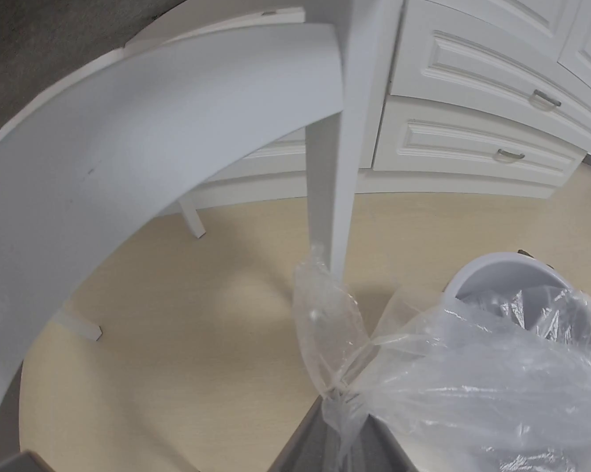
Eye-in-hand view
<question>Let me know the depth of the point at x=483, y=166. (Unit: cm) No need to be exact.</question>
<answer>49 cm</answer>
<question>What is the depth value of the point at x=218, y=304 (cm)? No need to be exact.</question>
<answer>42 cm</answer>
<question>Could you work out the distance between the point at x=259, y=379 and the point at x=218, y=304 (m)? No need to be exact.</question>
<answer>0.16 m</answer>
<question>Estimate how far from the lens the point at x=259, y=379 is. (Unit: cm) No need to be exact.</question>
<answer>32 cm</answer>
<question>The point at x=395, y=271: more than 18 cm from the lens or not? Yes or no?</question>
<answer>yes</answer>
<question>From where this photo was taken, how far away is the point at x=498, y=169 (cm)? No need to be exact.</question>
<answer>49 cm</answer>
